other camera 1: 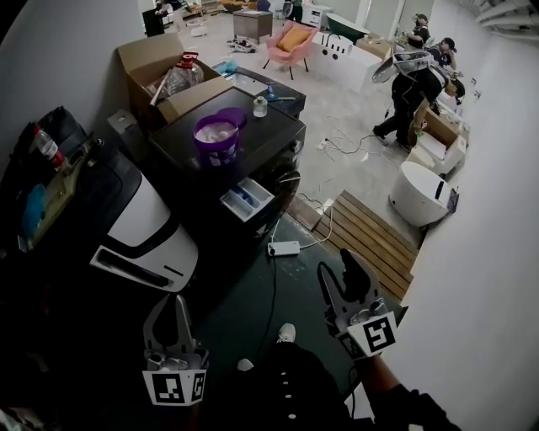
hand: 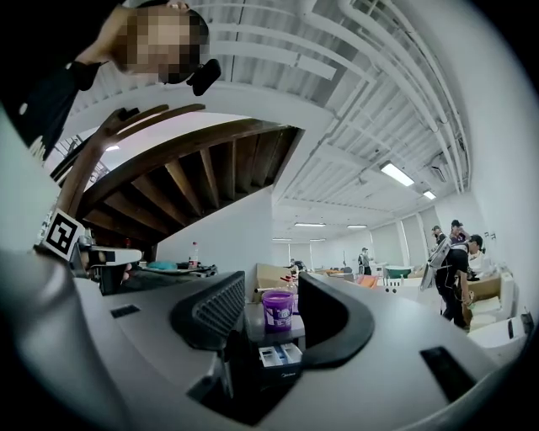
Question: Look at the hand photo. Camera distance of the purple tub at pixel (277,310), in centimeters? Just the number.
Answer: 50

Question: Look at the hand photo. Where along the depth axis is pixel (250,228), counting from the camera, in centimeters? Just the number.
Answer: 200

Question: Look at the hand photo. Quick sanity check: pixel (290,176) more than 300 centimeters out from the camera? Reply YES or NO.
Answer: NO

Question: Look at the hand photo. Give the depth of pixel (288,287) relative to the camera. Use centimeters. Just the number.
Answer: 124

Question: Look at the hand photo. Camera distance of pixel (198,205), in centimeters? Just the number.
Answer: 157

